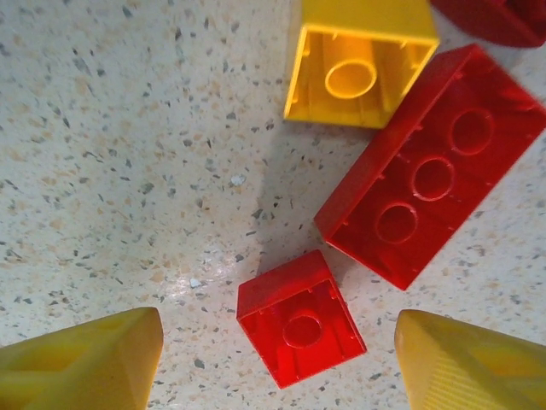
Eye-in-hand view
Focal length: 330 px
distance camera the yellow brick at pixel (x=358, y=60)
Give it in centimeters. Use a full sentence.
The estimated depth of the yellow brick at pixel (x=358, y=60) from the camera is 8.1 cm.

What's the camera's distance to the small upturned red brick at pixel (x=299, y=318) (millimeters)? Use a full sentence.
From the viewpoint of this photo, the small upturned red brick at pixel (x=299, y=318) is 109 mm away.

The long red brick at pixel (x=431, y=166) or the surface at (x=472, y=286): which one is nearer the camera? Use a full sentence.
When the long red brick at pixel (x=431, y=166) and the surface at (x=472, y=286) are compared by distance to the camera, the closer is the long red brick at pixel (x=431, y=166).

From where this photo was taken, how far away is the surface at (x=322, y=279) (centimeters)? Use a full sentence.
The estimated depth of the surface at (x=322, y=279) from the camera is 10.1 cm.

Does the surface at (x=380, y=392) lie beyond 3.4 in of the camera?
yes

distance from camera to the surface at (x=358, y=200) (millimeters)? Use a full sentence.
The range from the camera to the surface at (x=358, y=200) is 92 mm.

